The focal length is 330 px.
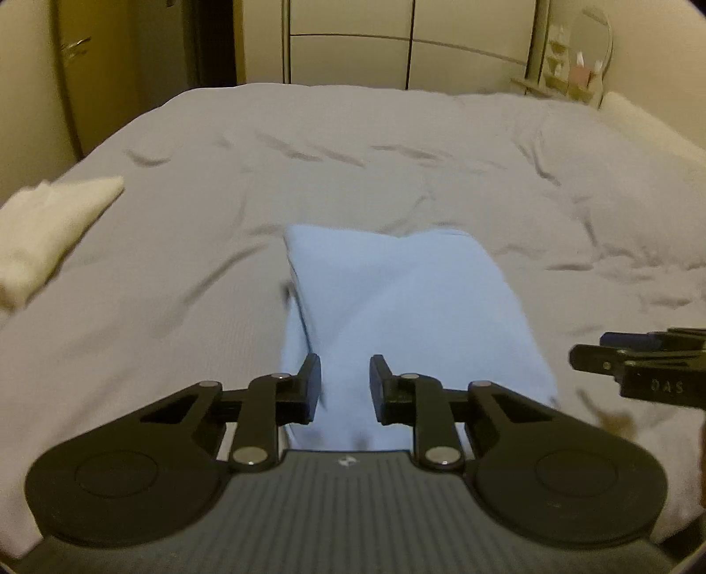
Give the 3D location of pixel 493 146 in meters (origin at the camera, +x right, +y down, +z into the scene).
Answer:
(0.354, -0.356, 0.712)

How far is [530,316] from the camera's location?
33.2cm

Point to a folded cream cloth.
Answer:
[49, 224]

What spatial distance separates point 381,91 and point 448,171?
0.64m

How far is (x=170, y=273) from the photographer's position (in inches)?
14.17

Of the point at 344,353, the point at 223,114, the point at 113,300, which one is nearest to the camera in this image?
the point at 344,353

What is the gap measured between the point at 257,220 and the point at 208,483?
1.407 ft

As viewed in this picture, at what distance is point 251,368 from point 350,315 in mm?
100

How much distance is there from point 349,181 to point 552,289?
36.1 centimetres

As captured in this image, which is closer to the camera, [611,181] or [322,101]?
[611,181]

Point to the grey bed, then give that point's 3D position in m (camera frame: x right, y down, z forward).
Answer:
(309, 145), at (-0.085, -0.293, 0.624)

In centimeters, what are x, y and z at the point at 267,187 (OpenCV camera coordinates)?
(-13.6, -16.6, 50.9)

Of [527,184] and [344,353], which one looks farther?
[527,184]

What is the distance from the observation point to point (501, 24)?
4.641 ft

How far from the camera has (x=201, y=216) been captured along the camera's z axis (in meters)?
0.45

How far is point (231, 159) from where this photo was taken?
57.2cm

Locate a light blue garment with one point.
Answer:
[396, 310]

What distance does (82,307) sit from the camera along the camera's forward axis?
0.31 meters

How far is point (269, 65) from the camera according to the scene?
1.63 meters

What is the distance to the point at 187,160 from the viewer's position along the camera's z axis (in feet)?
1.87
